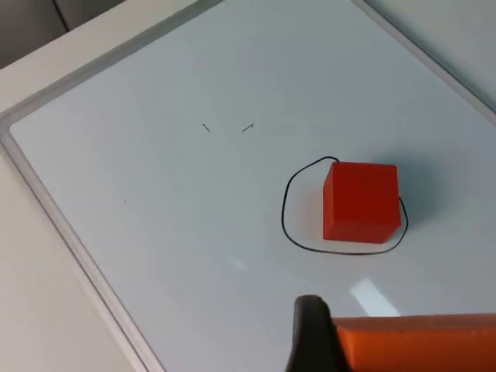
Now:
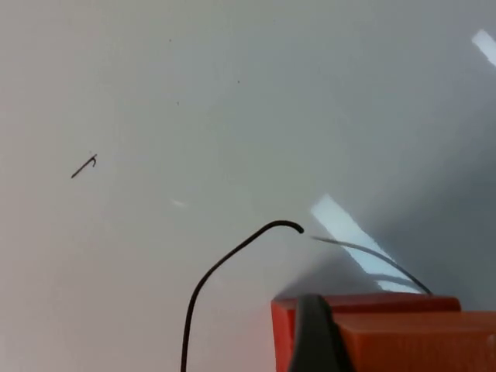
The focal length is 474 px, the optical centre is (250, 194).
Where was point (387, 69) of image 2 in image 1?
[383, 102]
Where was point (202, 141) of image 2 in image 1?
[298, 122]
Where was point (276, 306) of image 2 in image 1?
[326, 182]
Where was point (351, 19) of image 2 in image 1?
[368, 81]
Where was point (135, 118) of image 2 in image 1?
[269, 111]
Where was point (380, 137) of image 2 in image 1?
[378, 128]
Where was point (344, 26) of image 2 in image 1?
[364, 83]
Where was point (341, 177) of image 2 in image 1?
[358, 142]
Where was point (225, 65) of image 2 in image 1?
[310, 94]
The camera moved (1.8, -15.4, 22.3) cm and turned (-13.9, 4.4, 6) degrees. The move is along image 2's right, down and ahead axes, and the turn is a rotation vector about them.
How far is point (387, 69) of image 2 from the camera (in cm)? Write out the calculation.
In image 1: (383, 102)
Lens distortion: small
Without the rotation = (383, 102) rotated by (13.9, -4.4, -6) degrees = (337, -36)
Shift in y = -36 - 69 = -105 px
Pixels from centre = -36 - 194 = -230 px
Depth = (focal length * move down - pixels from centre * move ahead) / shift = (474 * (-15.4) - (-230) * 22.3) / (-105) = (-7299.6 - (-5129)) / (-105) = -2170.6 / (-105) = 20.7 cm
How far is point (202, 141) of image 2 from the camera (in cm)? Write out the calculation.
In image 1: (298, 122)
Lens distortion: small
Without the rotation = (298, 122) rotated by (13.9, -4.4, -6) degrees = (249, -5)
Shift in y = -5 - 141 = -146 px
Pixels from centre = -5 - 194 = -199 px
Depth = (focal length * move down - pixels from centre * move ahead) / shift = (474 * (-15.4) - (-199) * 22.3) / (-146) = (-7299.6 - (-4437.7)) / (-146) = -2861.9 / (-146) = 19.6 cm
